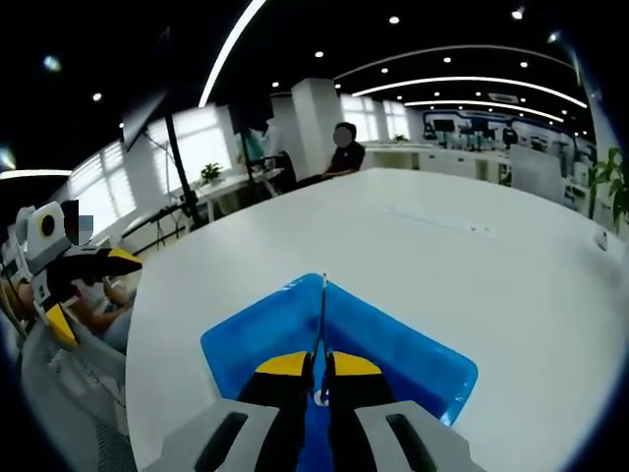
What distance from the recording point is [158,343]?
19.8cm

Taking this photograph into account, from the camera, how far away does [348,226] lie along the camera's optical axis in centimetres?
41.4

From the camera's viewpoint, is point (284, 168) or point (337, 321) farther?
point (284, 168)

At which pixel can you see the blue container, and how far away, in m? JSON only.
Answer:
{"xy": [392, 343], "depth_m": 0.131}

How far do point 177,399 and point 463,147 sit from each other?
5.47 m

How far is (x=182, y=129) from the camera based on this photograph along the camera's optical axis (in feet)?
8.98

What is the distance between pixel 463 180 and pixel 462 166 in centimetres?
161.5

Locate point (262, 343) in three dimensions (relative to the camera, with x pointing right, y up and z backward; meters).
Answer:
(-0.051, -0.086, -0.179)

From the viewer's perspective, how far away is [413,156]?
283.8 centimetres

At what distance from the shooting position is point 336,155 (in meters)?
1.97

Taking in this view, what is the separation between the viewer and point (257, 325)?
0.17m

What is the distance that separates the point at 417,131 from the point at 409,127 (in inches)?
11.59

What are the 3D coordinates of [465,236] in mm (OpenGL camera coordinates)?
(262, 28, -300)

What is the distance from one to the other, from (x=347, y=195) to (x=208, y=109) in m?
4.05

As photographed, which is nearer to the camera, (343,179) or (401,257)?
(401,257)

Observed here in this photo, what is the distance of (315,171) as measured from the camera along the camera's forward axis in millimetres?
3680

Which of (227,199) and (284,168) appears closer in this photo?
(284,168)

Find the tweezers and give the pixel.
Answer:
(321,314)

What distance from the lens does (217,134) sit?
315.9 cm
